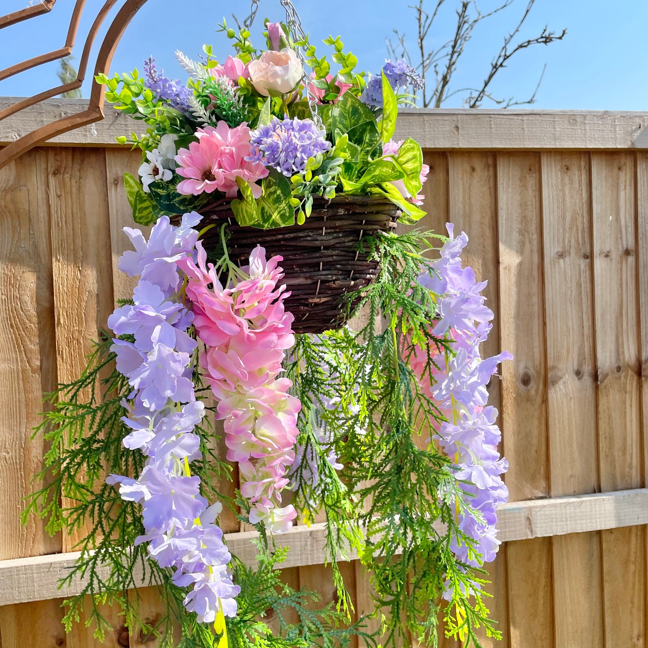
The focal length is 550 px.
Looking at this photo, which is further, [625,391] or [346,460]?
[625,391]

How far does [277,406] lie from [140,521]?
0.27 metres

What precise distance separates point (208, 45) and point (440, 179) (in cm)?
74

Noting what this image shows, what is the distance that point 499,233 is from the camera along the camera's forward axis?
53.2 inches

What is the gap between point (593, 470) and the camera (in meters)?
1.44

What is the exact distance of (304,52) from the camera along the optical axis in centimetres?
79

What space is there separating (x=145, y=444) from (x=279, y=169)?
0.32 metres

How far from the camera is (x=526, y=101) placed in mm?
2092

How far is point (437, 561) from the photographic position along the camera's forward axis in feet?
2.45

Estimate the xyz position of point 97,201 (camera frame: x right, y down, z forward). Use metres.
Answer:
(-0.47, -0.25, 1.14)

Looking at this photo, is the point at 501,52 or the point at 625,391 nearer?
the point at 625,391

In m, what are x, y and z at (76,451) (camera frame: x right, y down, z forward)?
(-0.32, 0.17, 0.72)

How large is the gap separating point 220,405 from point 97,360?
0.58 m

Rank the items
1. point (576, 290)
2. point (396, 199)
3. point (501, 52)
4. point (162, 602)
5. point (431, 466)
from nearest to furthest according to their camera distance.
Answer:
point (396, 199) < point (431, 466) < point (162, 602) < point (576, 290) < point (501, 52)

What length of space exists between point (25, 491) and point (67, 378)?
238mm

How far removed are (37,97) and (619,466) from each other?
5.02 ft

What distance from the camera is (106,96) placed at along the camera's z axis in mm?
663

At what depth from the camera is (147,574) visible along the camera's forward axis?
1.15 metres

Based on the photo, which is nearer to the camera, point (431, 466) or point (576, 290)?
point (431, 466)

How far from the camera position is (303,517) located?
47.1 inches

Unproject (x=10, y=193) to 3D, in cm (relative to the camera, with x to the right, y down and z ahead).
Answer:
(-63, -26, 111)

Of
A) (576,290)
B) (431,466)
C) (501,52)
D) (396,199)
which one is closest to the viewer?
(396,199)

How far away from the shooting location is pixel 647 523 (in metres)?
1.45
